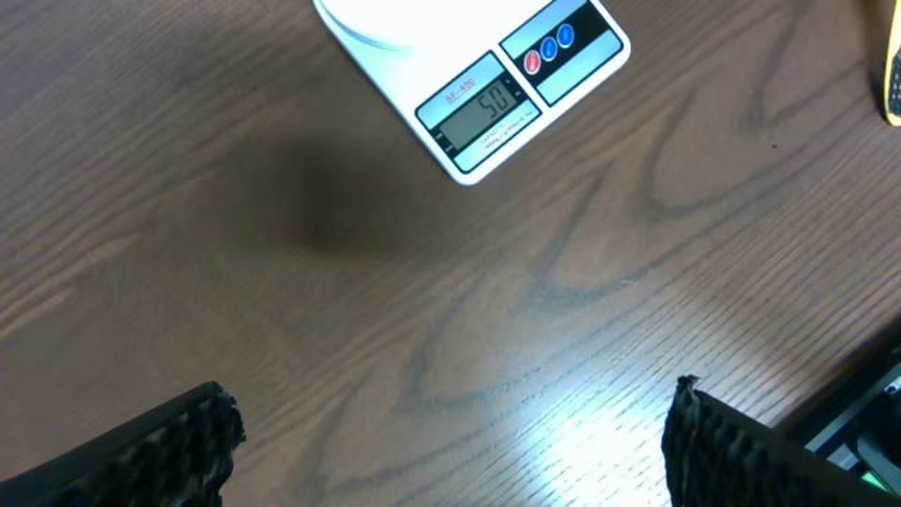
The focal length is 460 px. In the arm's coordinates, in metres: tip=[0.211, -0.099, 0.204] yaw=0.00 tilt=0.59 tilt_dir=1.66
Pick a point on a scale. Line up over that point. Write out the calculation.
Scale: at (483, 65)
Spot straight below the gripper: (469, 346)
Gap right in the image ~ 0.009 m
Gap up in the image ~ 0.185 m
Image right, in the arm's axes = (cos(yaw), sin(yaw)) = (cos(0.00), sin(0.00)) = (1.000, 0.000)
Image up, in the arm's axes = (-sin(yaw), cos(yaw)) = (0.000, 1.000)
Move = gap right * image right + gap up * image up = 0.009 * (1.000, 0.000) + 0.185 * (0.000, 1.000) = (0.009, 0.185) m
Target = tip + move = (0.211, -0.099) + (0.009, 0.185) = (0.220, 0.086) m
Length of the move = sqrt(0.009**2 + 0.185**2) = 0.185 m
Lined up before the move (within 0.02 m)? 0.185 >= 0.02, so no
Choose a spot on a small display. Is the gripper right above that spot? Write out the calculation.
Small display: at (493, 103)
Spot straight below the gripper: (469, 346)
Gap right in the image ~ 0.015 m
Gap up in the image ~ 0.160 m
Image right, in the arm's axes = (cos(yaw), sin(yaw)) = (cos(0.00), sin(0.00)) = (1.000, 0.000)
Image up, in the arm's axes = (-sin(yaw), cos(yaw)) = (0.000, 1.000)
Move = gap right * image right + gap up * image up = 0.015 * (1.000, 0.000) + 0.160 * (0.000, 1.000) = (0.015, 0.160) m
Target = tip + move = (0.211, -0.099) + (0.015, 0.160) = (0.226, 0.061) m
Length of the move = sqrt(0.015**2 + 0.160**2) = 0.161 m
Lined up (within 0.02 m)? 0.161 >= 0.02, so no
